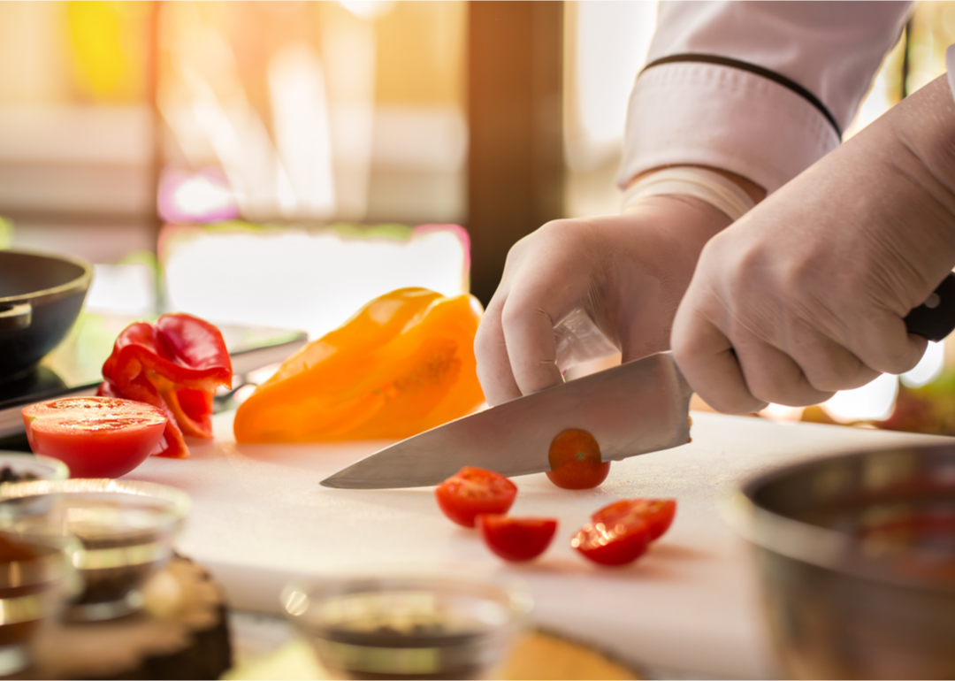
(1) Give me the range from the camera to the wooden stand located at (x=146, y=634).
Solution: 41.2 cm
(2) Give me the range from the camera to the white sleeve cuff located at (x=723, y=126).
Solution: 65.3 cm
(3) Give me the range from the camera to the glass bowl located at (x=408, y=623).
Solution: 39.7 cm
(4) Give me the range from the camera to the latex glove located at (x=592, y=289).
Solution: 61.4 cm
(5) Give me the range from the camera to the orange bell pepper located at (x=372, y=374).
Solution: 66.5 cm
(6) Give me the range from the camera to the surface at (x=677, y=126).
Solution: 66.3 cm
